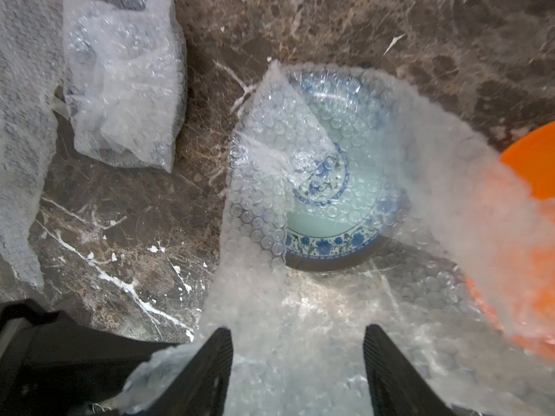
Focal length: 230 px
- distance from the pale plate at x=311, y=222 to point x=79, y=332 (inches): 6.3
- depth of the pale plate at x=311, y=222 (inches): 8.0
- point x=79, y=332 or point x=318, y=300 in front: point x=79, y=332
- point x=233, y=209 → point x=68, y=196 length (inches): 9.7
- estimated depth of point x=25, y=86 (inches): 12.5
- point x=68, y=196 depth from viewpoint (inches): 12.4
- point x=133, y=218 or point x=530, y=33 in front: point x=530, y=33
- distance from camera to point x=233, y=209 (inches): 8.3
